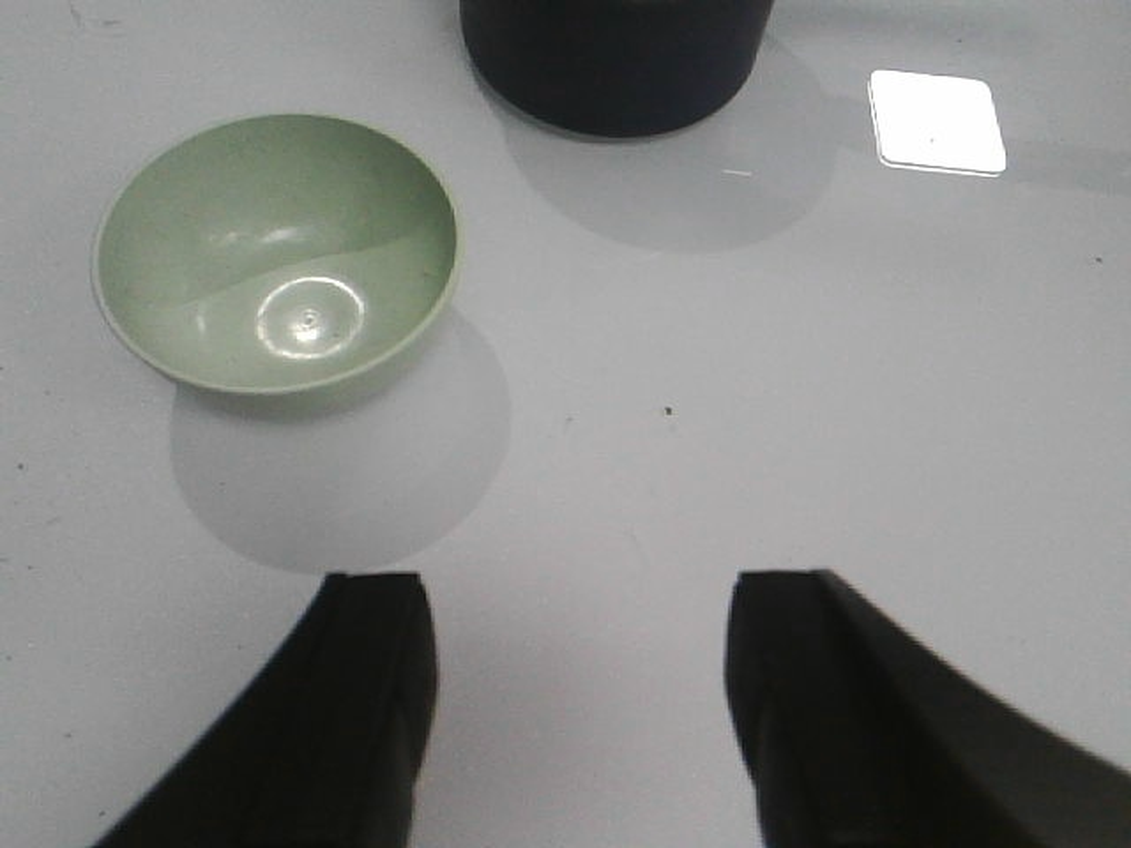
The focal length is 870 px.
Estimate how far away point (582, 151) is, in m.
0.45
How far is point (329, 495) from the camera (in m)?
0.34
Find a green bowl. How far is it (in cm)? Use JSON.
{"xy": [276, 257], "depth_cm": 40.0}
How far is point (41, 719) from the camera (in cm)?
29.6
